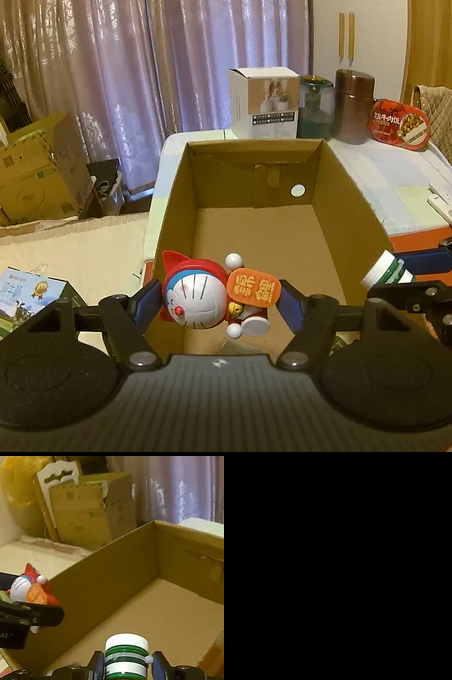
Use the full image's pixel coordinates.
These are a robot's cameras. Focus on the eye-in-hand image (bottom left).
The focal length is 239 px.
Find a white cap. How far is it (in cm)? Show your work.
Pixel: (127, 640)
Edges: (105, 641), (147, 642)
Size in pixels = sqrt((147 - 105)**2 + (642 - 641)**2) = 42 px
Real size ~ 2.6 cm
Distance from the camera = focal length * real size / size in pixels = 239 * 2.6 / 42 = 14.8 cm
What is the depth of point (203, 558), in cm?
38.1
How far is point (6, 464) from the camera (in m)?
1.138
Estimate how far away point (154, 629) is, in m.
0.387
